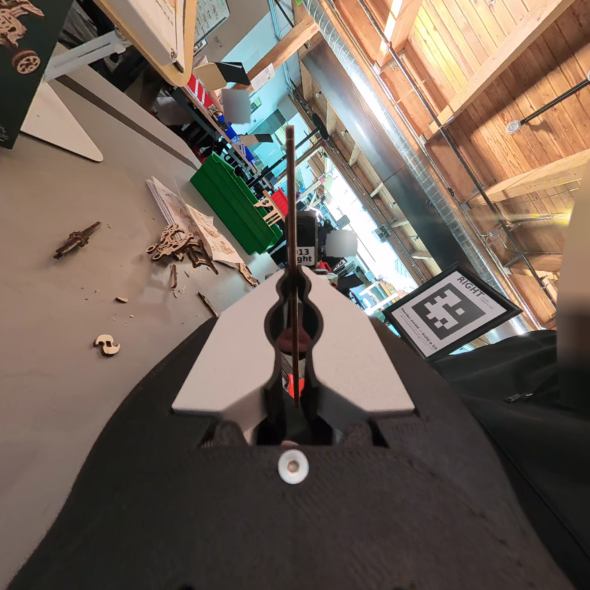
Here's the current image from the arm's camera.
closer to viewer pixel column 496, row 406 vs pixel column 229, row 274: pixel column 496, row 406
distance camera to pixel column 408, row 206: 431 cm
nearest pick (pixel column 131, row 241, pixel column 18, row 311): pixel column 18, row 311
far object pixel column 42, row 142 vs pixel column 460, row 25: pixel column 460, row 25
